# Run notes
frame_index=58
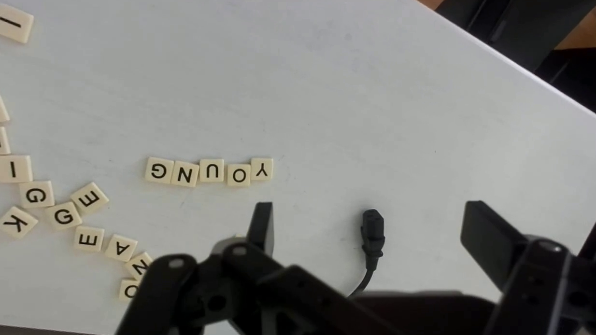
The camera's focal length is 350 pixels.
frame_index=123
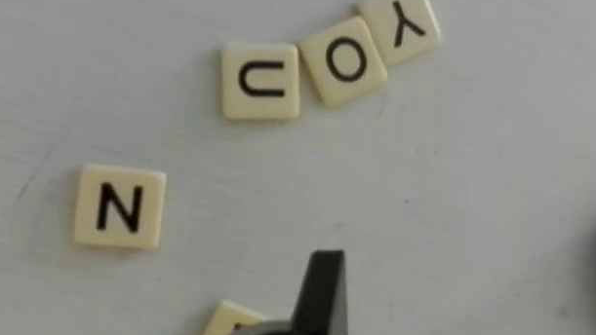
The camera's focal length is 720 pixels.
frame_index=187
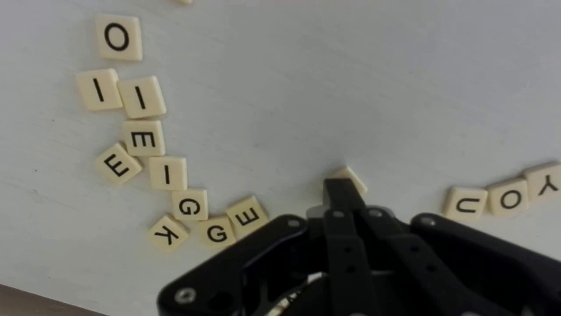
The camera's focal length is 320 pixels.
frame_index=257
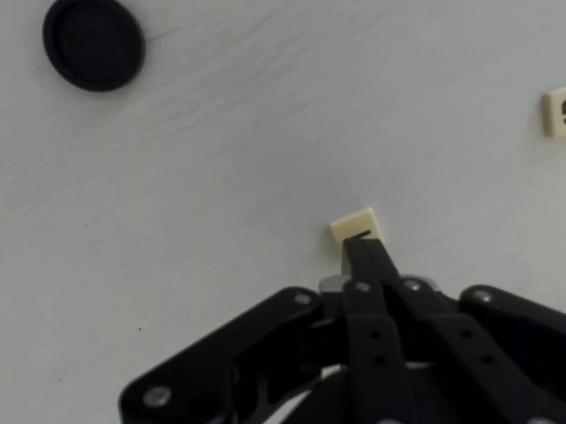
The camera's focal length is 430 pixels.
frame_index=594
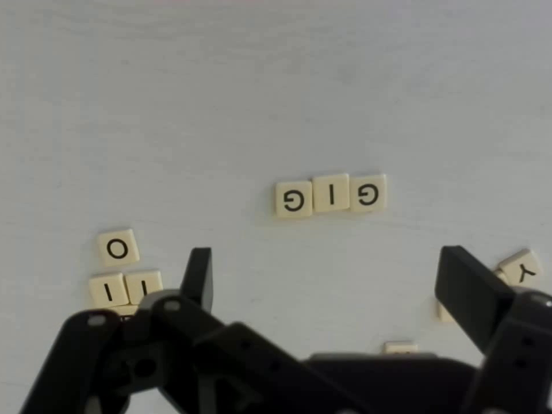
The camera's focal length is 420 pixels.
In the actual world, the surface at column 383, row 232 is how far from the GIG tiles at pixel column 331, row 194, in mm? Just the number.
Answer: 37
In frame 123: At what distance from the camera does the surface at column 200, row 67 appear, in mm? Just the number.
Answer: 182
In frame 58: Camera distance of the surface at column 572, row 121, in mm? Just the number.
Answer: 393
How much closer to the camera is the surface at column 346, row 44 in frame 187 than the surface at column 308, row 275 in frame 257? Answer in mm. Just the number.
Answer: 41
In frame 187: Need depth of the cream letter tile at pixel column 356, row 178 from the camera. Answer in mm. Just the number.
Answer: 171
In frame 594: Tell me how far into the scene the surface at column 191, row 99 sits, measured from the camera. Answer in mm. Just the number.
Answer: 197
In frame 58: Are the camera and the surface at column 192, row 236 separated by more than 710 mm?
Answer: no
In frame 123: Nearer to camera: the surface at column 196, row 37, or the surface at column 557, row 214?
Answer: surface at column 196, row 37
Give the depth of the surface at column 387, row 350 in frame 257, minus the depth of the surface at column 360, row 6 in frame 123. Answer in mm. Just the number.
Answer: -96
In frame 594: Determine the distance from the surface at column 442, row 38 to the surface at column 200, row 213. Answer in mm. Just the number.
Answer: 142
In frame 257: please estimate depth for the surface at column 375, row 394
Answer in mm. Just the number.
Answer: 76
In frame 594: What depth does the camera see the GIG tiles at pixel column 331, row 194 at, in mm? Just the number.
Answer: 220
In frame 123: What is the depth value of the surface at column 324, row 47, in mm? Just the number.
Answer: 185
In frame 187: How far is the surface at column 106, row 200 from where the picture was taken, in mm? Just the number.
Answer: 180
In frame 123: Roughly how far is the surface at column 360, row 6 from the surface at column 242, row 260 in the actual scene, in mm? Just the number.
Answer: 73
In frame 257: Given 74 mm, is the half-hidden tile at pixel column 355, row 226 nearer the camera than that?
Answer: no
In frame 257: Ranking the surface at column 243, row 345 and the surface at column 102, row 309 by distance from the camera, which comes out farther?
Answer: surface at column 102, row 309
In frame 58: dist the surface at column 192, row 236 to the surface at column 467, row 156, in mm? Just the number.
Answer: 278
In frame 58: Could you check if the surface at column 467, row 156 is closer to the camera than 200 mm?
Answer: no
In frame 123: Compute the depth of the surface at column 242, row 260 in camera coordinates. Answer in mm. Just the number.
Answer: 188
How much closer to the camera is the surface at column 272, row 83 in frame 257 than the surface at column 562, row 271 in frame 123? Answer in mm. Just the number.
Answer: 53
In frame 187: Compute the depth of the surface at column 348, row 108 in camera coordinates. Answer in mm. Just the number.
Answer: 157
